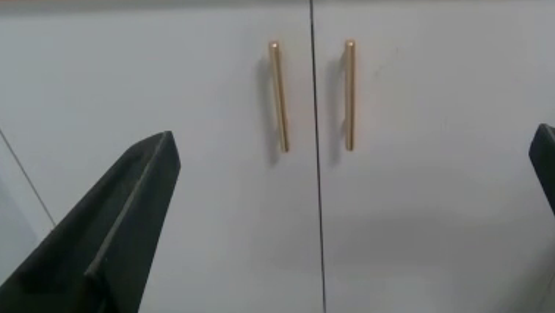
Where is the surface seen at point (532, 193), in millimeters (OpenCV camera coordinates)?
(365, 52, 648)

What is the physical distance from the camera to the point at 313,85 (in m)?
0.546

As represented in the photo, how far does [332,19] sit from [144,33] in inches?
7.66

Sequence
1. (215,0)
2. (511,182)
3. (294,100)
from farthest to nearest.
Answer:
(511,182), (294,100), (215,0)

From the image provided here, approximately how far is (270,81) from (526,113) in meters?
0.315

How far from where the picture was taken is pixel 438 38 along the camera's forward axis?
50.0 centimetres

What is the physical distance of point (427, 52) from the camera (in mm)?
510

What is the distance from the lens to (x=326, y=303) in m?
0.842

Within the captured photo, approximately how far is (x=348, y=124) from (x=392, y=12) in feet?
0.446

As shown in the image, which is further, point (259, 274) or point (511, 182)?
point (259, 274)

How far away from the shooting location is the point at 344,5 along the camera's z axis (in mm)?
480

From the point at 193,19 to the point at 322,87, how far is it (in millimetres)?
157

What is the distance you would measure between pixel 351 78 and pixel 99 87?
0.282 m

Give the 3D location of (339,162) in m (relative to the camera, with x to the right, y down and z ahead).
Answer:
(0.083, 0.007, 0.622)

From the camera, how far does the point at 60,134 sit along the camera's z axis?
60.0 centimetres

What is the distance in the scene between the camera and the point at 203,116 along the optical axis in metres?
0.578

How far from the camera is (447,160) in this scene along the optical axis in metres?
0.614

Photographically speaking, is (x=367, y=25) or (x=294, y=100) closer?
(x=367, y=25)

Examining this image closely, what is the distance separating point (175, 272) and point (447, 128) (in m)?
0.476

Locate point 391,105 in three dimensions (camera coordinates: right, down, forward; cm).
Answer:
(13.6, -6.1, 55.9)

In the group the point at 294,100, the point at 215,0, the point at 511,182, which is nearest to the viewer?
the point at 215,0

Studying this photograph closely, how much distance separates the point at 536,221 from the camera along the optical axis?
687 mm

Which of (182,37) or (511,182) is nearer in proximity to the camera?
(182,37)
